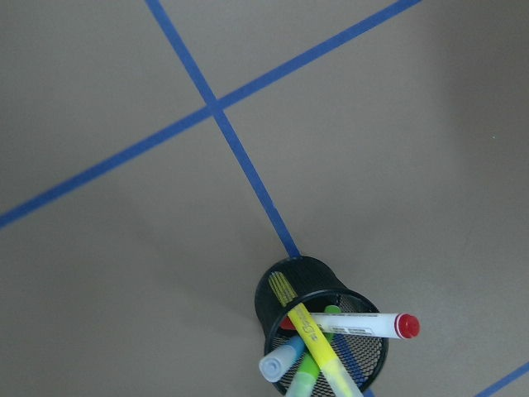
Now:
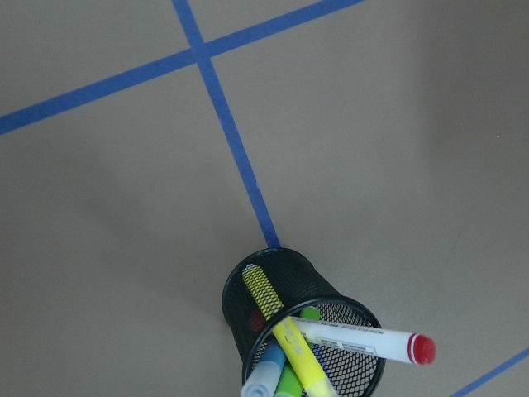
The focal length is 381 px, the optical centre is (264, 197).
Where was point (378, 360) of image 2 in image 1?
[382, 341]
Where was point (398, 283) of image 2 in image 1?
[415, 280]
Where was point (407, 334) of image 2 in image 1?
[395, 314]
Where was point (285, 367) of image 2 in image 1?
[305, 353]
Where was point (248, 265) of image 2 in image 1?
[272, 273]
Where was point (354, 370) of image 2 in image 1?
[364, 352]
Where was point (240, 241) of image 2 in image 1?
[265, 254]
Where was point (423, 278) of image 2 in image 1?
[439, 274]
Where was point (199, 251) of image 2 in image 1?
[232, 264]
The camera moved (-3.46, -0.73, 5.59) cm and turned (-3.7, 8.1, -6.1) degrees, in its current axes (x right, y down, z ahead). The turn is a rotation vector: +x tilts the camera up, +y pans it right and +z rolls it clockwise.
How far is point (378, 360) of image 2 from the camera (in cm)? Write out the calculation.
In image 1: (382, 341)
Lens distortion: small
Without the rotation = (382, 341) rotated by (3.7, -8.1, 6.1) degrees = (310, 318)
Parallax in x = 310 − 378 = -68 px
Pixels from centre = 310 − 264 = 46 px
Depth = (focal length × move right − pixels from centre × move ahead) / parallax = (381 × (-3.46) − 46 × 5.59) / (-68) = (-1318.26 − 257.14) / (-68) = -1575.4 / (-68) = 23.2 cm
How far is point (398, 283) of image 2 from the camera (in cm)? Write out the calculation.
In image 1: (415, 280)
Lens distortion: small
Without the rotation = (415, 280) rotated by (3.7, -8.1, 6.1) degrees = (347, 264)
Parallax in x = 347 − 398 = -51 px
Pixels from centre = 347 − 264 = 83 px
Depth = (focal length × move right − pixels from centre × move ahead) / parallax = (381 × (-3.46) − 83 × 5.59) / (-51) = (-1318.26 − 463.97) / (-51) = -1782.23 / (-51) = 34.9 cm
